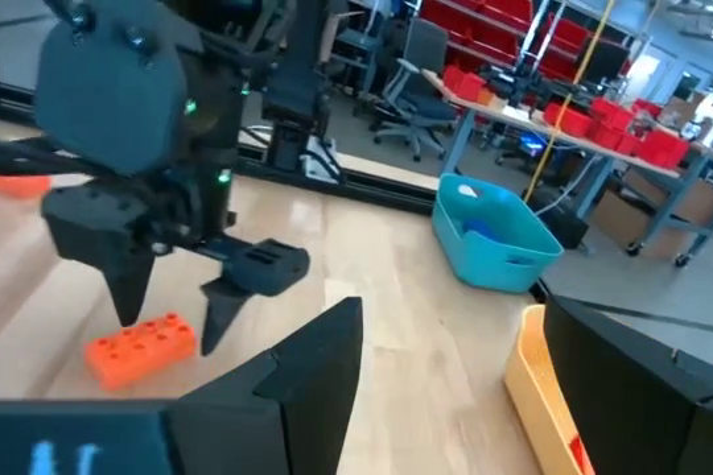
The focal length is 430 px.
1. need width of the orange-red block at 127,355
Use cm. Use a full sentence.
The true width of the orange-red block at 127,355 is 3.5cm.
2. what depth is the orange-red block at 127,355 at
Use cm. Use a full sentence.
Along the camera's viewing axis, the orange-red block at 127,355 is 29.1cm out.
